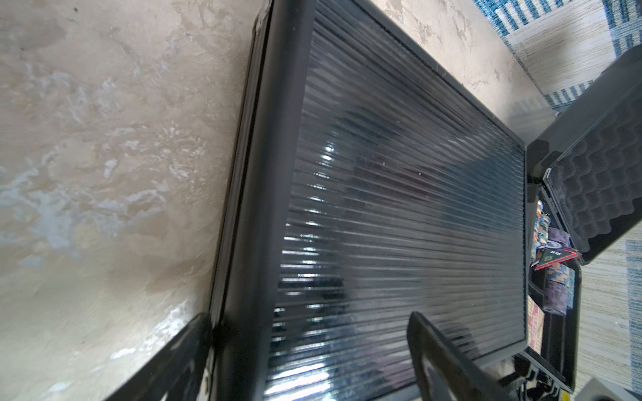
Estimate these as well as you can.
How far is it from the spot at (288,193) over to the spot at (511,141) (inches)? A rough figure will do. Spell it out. ten inches
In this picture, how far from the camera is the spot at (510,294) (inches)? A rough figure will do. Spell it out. eight inches
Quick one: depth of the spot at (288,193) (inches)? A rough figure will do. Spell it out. four inches
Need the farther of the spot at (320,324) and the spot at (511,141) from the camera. the spot at (511,141)
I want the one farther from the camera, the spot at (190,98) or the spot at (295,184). the spot at (190,98)
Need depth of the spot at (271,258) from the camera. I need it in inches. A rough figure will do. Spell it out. three inches
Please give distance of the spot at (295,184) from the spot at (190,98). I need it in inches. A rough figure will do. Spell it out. three inches
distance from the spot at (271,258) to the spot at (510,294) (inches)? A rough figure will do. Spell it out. ten inches
